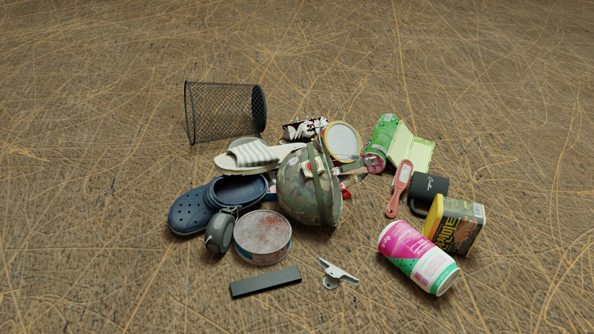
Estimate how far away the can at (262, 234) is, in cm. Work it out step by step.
Edges: (233, 235), (291, 235)
Real span across the line of sight ~ 13.3 cm
Span in the image = 291 - 233 = 58 px
Focal length ~ 430 px
Distance = focal length * real span / span in the image = 430 * 13.3 / 58 = 98.6 cm
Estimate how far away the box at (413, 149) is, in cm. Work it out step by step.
Edges: (407, 126), (395, 167)
Real span across the line of sight ~ 12.2 cm
Span in the image = sqrt((407 - 395)**2 + (167 - 126)**2) = 43 px
Distance = focal length * real span / span in the image = 430 * 12.2 / 43 = 122.0 cm
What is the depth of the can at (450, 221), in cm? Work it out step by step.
Edges: (427, 214), (479, 234)
Real span across the line of sight ~ 12.5 cm
Span in the image = sqrt((479 - 427)**2 + (234 - 214)**2) = 56 px
Distance = focal length * real span / span in the image = 430 * 12.5 / 56 = 96.0 cm
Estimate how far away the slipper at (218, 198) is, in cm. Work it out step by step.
Edges: (168, 224), (264, 176)
Real span across the line of sight ~ 25.3 cm
Span in the image = sqrt((264 - 168)**2 + (224 - 176)**2) = 107 px
Distance = focal length * real span / span in the image = 430 * 25.3 / 107 = 101.7 cm
